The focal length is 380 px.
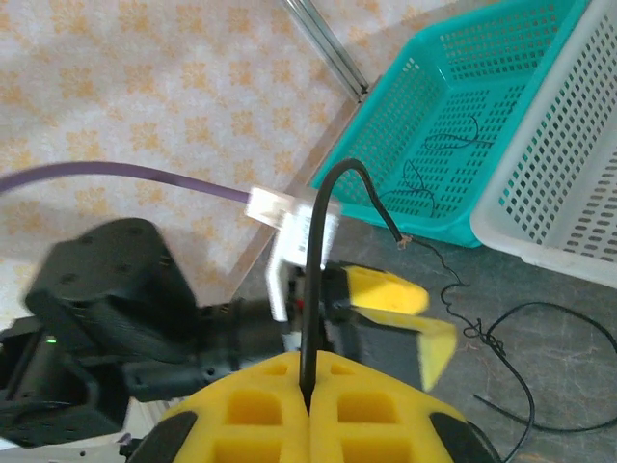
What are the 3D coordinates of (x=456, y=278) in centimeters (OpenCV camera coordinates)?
(16.9, 5.8, 44.0)

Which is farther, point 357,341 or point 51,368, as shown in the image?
point 51,368

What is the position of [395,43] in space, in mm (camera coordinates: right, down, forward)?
(162, -359, 728)

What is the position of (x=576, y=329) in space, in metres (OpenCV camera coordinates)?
(0.238, 0.091, 0.337)

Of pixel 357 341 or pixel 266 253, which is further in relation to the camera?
pixel 266 253

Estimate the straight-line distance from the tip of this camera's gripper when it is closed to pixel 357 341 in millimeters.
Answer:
108

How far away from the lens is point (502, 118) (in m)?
0.519

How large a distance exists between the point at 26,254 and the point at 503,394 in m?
0.675

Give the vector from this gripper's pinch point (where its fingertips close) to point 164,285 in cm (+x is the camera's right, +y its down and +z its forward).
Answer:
(-7.5, -0.6, 9.7)

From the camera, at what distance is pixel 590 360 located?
31.8 cm

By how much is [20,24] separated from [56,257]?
533mm

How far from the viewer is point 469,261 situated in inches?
17.40

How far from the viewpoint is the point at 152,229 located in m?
0.202

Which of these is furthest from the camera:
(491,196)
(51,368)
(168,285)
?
(491,196)

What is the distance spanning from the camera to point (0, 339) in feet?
0.791

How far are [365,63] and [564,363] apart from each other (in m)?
0.697

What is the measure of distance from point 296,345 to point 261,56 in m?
0.683

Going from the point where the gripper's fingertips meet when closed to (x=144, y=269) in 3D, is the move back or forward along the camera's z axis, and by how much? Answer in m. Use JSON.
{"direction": "forward", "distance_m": 0.087}

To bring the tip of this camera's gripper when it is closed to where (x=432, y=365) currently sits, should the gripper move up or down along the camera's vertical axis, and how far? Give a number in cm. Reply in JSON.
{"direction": "down", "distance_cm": 3.8}

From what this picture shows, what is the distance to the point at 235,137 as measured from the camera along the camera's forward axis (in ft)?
2.455

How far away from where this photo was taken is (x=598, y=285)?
0.344 metres

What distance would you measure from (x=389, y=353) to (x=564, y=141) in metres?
0.325

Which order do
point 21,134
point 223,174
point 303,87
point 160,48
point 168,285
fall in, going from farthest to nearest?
point 303,87 > point 223,174 > point 160,48 > point 21,134 > point 168,285

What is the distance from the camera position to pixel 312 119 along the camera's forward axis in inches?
33.32

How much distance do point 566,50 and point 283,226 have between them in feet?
1.215

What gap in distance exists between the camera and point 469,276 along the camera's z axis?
1.414 ft
